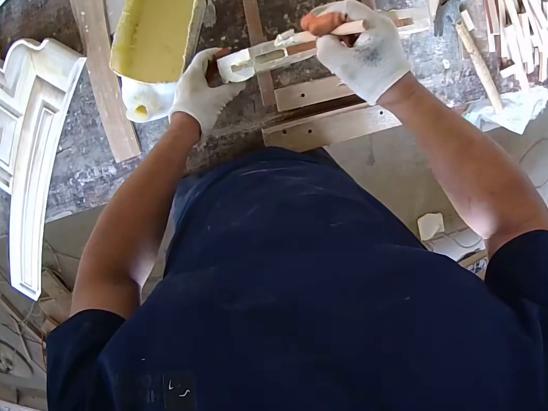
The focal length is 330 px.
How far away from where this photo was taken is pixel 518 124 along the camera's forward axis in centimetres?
103.6

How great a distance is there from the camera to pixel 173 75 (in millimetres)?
541

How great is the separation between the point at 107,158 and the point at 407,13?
24.51 inches

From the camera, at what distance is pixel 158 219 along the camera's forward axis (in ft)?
1.348

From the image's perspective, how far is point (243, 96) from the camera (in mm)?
607

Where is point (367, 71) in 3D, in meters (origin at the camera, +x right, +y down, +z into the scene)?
(0.087, -0.128, 0.283)

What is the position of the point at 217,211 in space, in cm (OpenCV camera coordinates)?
(-6.0, 0.7, 34.3)

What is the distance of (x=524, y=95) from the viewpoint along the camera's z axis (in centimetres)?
98.9

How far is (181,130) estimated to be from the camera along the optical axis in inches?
16.53

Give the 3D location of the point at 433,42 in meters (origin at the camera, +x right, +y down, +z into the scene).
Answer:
(0.344, -0.362, 0.588)

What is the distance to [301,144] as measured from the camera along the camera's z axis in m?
0.620

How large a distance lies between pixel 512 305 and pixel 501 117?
1263mm

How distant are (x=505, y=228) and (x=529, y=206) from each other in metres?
0.040

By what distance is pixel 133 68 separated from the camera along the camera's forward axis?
0.517 meters

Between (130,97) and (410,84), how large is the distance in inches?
17.53

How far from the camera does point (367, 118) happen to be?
0.612 metres
